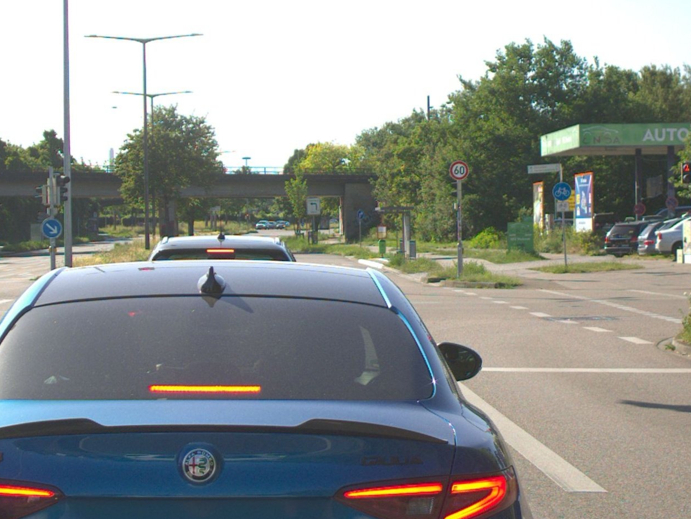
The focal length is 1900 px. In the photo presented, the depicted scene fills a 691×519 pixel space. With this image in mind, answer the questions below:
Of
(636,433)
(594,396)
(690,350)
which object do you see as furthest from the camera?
(690,350)

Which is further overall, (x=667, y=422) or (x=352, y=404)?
(x=667, y=422)

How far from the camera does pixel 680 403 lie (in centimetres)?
1747

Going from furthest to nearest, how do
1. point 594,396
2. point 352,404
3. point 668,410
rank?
point 594,396, point 668,410, point 352,404

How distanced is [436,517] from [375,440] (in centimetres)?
29

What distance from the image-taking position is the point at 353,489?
4585 millimetres

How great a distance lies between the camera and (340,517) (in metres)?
4.60

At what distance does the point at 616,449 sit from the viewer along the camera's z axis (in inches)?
537

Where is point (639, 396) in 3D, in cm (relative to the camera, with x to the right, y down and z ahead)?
(280, 130, 1813)

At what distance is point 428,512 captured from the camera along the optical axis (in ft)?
15.4

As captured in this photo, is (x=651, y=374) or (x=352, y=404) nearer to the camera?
(x=352, y=404)

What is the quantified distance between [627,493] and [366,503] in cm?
702

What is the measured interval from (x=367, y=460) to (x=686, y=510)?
21.2ft

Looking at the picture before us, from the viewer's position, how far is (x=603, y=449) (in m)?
13.6

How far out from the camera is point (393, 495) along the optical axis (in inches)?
182

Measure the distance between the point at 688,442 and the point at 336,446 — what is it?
1018 cm

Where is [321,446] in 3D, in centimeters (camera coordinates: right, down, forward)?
(-6, 45, 464)

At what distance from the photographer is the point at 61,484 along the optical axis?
15.0 ft

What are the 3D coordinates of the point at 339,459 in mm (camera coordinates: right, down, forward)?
(-15, 479, 4573)

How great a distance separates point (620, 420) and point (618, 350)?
8.94m

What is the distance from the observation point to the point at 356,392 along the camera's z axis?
506cm

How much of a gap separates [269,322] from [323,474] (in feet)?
2.15

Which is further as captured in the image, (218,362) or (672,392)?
(672,392)
